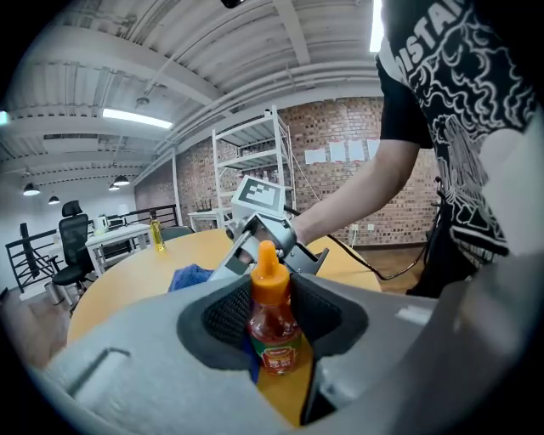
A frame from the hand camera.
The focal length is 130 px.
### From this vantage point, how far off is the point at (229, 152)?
2.29m.

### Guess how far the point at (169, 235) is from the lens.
0.81m.

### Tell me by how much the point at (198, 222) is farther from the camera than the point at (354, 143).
1.40m.

